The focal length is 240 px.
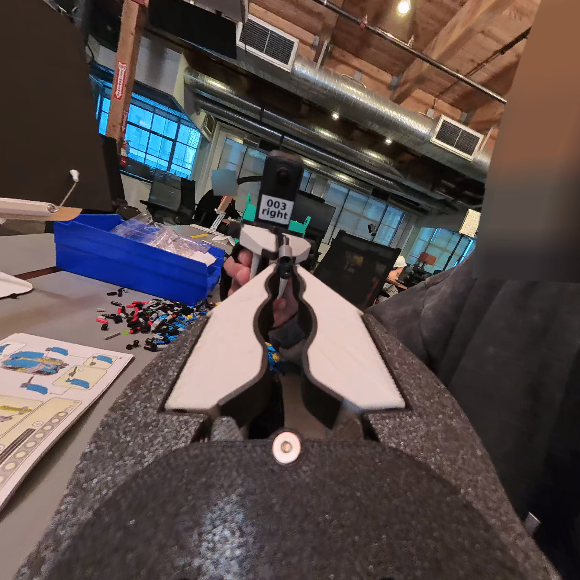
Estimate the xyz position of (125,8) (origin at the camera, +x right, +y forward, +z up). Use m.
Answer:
(-2.116, 3.125, 3.618)

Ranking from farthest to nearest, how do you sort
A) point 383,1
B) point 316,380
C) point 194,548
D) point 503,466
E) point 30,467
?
point 383,1 > point 503,466 > point 30,467 > point 316,380 > point 194,548

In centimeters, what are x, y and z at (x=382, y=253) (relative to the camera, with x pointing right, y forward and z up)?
(55.5, 145.8, 21.8)

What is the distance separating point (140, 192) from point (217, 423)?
5745 millimetres

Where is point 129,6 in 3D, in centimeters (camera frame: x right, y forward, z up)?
(-205.6, 311.6, 362.6)

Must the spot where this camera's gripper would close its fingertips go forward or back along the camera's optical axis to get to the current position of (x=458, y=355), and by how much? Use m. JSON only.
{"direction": "forward", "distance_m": 0.161}

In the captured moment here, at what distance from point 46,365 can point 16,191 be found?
0.755 ft

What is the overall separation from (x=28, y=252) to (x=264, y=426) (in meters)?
0.584

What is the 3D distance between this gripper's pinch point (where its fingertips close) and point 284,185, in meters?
0.168

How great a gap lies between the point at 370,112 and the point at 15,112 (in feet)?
12.973

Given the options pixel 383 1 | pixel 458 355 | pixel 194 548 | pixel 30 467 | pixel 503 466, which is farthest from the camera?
pixel 383 1

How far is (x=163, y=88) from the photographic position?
177.50 inches

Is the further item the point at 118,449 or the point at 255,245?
the point at 255,245

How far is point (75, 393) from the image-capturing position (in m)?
0.240

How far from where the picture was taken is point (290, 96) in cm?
446.1

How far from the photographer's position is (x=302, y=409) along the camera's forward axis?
338mm

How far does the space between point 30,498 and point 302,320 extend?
0.750 ft

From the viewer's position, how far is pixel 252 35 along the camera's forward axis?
2.866m

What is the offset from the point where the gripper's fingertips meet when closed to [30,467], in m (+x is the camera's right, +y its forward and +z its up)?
(-0.181, 0.017, -0.138)

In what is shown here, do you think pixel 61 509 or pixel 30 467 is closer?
pixel 61 509

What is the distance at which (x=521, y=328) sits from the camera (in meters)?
0.255

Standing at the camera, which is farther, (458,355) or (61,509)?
(458,355)

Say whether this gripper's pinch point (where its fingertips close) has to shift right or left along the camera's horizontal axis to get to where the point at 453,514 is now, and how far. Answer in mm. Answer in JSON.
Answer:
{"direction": "right", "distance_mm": 29}

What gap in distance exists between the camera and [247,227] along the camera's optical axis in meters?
0.223

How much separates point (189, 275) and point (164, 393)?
0.461 meters

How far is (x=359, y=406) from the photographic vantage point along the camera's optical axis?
63mm

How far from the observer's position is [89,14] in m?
3.412
